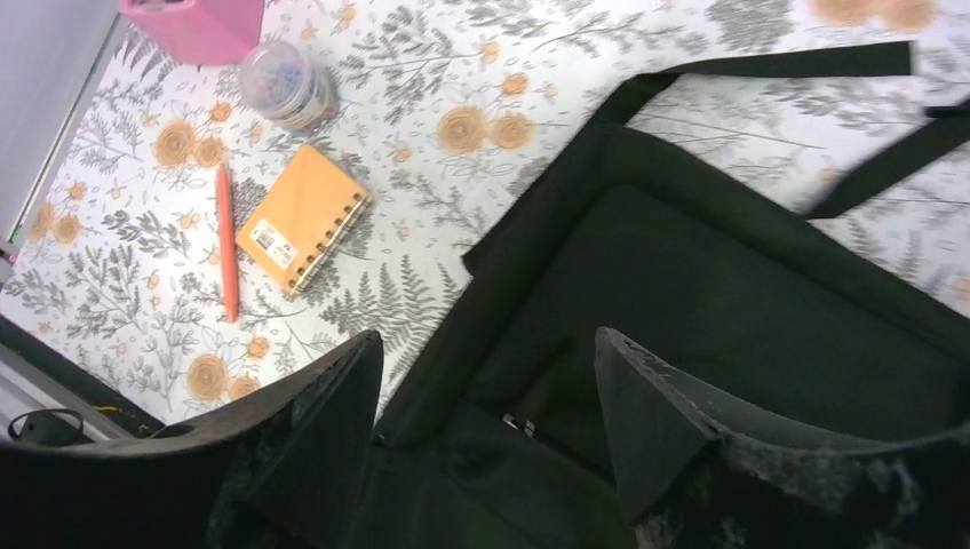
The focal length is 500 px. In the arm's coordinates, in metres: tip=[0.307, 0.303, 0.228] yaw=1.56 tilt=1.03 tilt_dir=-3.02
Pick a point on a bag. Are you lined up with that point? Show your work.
Bag: at (732, 297)
Going straight down, the gripper lands at: (534, 344)
Error right in the picture ≈ 0.096 m
Error up in the picture ≈ 0.021 m
Picture right, in the arm's axes = (cos(yaw), sin(yaw)) = (cos(1.56), sin(1.56)) = (0.011, 1.000)
Picture up, in the arm's axes = (-sin(yaw), cos(yaw)) = (-1.000, 0.011)
Move = error right × picture right + error up × picture up = 0.096 × (0.011, 1.000) + 0.021 × (-1.000, 0.011) = (-0.020, 0.096) m
Goal = tip + move = (0.307, 0.303) + (-0.020, 0.096) = (0.287, 0.399) m
Distance to move = √((-0.020)² + 0.096²) = 0.098 m
Lined up (within 0.02 m)? 0.098 ≥ 0.02, so no
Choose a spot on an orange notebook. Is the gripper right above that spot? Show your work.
Orange notebook: at (303, 217)
Going straight down, the gripper lands at: (534, 344)
Error right in the picture ≈ -0.205 m
Error up in the picture ≈ 0.106 m
Picture right, in the arm's axes = (cos(yaw), sin(yaw)) = (cos(1.56), sin(1.56)) = (0.011, 1.000)
Picture up, in the arm's axes = (-sin(yaw), cos(yaw)) = (-1.000, 0.011)
Move = error right × picture right + error up × picture up = -0.205 × (0.011, 1.000) + 0.106 × (-1.000, 0.011) = (-0.108, -0.204) m
Goal = tip + move = (0.307, 0.303) + (-0.108, -0.204) = (0.199, 0.099) m
Distance to move = √((-0.108)² + (-0.204)²) = 0.231 m
Lined up (within 0.02 m)? 0.231 ≥ 0.02, so no
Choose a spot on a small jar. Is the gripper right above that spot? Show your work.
Small jar: at (283, 86)
Going straight down, the gripper lands at: (534, 344)
Error right in the picture ≈ -0.197 m
Error up in the picture ≈ 0.197 m
Picture right, in the arm's axes = (cos(yaw), sin(yaw)) = (cos(1.56), sin(1.56)) = (0.011, 1.000)
Picture up, in the arm's axes = (-sin(yaw), cos(yaw)) = (-1.000, 0.011)
Move = error right × picture right + error up × picture up = -0.197 × (0.011, 1.000) + 0.197 × (-1.000, 0.011) = (-0.199, -0.195) m
Goal = tip + move = (0.307, 0.303) + (-0.199, -0.195) = (0.108, 0.108) m
Distance to move = √((-0.199)² + (-0.195)²) = 0.279 m
Lined up (within 0.02 m)? 0.279 ≥ 0.02, so no
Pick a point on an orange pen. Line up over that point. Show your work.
Orange pen: at (227, 240)
Going straight down, the gripper lands at: (534, 344)
Error right in the picture ≈ -0.283 m
Error up in the picture ≈ 0.092 m
Picture right, in the arm's axes = (cos(yaw), sin(yaw)) = (cos(1.56), sin(1.56)) = (0.011, 1.000)
Picture up, in the arm's axes = (-sin(yaw), cos(yaw)) = (-1.000, 0.011)
Move = error right × picture right + error up × picture up = -0.283 × (0.011, 1.000) + 0.092 × (-1.000, 0.011) = (-0.095, -0.282) m
Goal = tip + move = (0.307, 0.303) + (-0.095, -0.282) = (0.212, 0.021) m
Distance to move = √((-0.095)² + (-0.282)²) = 0.298 m
Already lined up (within 0.02 m)? 0.298 ≥ 0.02, so no
